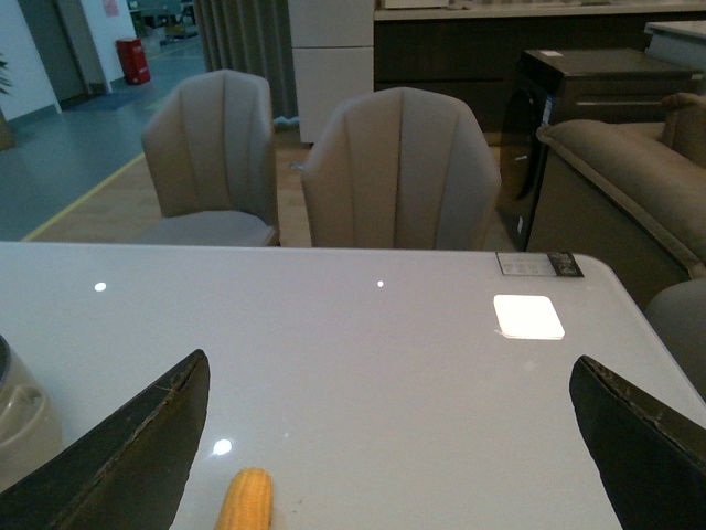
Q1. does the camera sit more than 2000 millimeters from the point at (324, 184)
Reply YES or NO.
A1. NO.

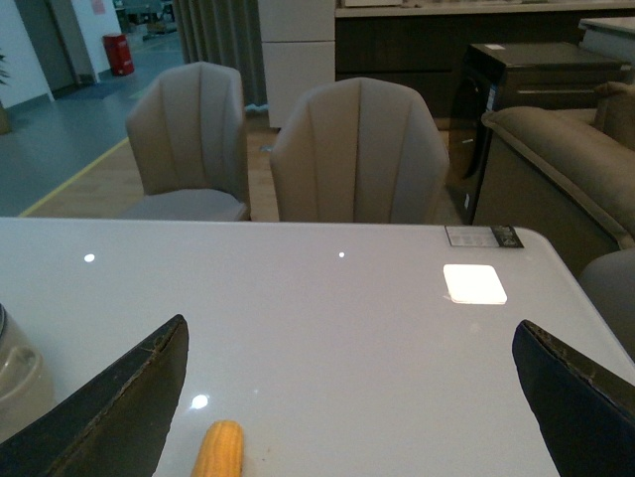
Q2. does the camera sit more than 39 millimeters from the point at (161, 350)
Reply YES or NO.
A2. YES.

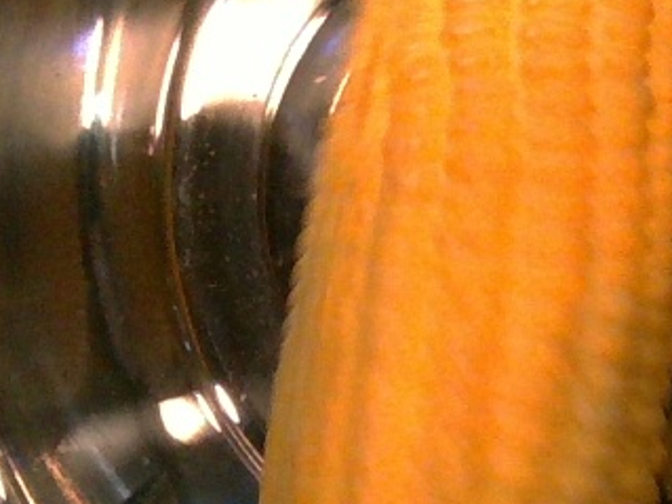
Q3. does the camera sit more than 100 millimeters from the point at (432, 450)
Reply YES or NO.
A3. NO.

